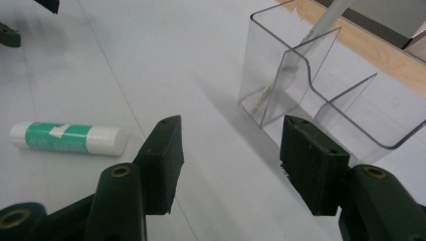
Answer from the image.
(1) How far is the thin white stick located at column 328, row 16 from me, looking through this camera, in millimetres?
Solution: 155 mm.
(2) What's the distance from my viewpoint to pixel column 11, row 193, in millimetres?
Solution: 187 mm.
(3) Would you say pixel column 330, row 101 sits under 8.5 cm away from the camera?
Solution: No.
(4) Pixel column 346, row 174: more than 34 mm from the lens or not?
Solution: Yes.
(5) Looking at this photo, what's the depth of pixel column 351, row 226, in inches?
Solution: 2.5 in.
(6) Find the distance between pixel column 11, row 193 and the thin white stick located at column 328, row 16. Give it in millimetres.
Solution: 292 mm.
